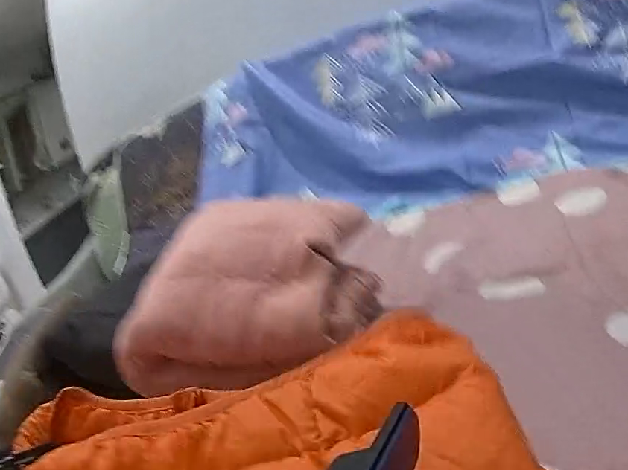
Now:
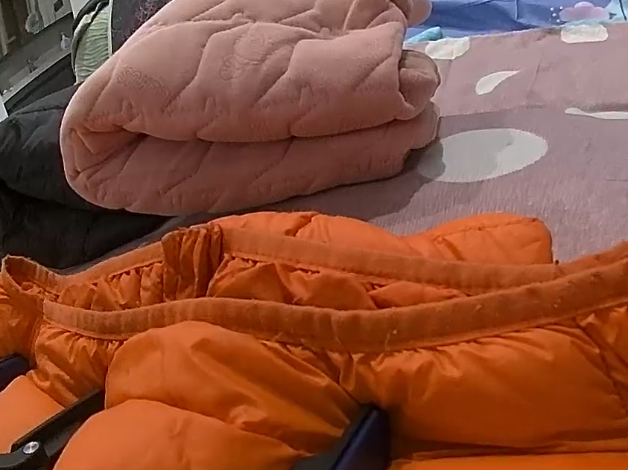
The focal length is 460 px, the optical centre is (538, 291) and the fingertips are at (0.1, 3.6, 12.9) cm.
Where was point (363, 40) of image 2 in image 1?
[300, 293]
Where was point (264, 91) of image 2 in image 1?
[243, 334]
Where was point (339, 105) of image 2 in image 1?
[290, 344]
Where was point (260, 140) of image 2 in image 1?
[246, 364]
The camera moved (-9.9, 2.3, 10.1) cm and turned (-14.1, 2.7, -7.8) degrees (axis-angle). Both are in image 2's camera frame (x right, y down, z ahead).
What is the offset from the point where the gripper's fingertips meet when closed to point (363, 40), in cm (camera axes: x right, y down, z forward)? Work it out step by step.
Same point in image 1: (300, 293)
Lens distortion: too large to triangulate
Depth by eye ≈ 17.6 cm
Right of the camera ≈ -8.0 cm
Down from the camera ≈ -11.5 cm
Offset = (right, down, depth) - fingertips = (-8.0, -11.5, 17.6) - (0.1, 3.6, 12.9) = (-8.1, -15.1, 4.7) cm
Would the fingertips close on that exact spot? no
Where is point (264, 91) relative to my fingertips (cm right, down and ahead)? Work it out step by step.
Same point in image 1: (243, 334)
Lens distortion: too large to triangulate
Depth by eye ≈ 16.0 cm
Right of the camera ≈ -12.0 cm
Down from the camera ≈ -8.8 cm
Offset = (right, down, depth) - fingertips = (-12.0, -8.8, 16.0) - (0.1, 3.6, 12.9) = (-12.1, -12.4, 3.1) cm
Would the fingertips close on that exact spot? no
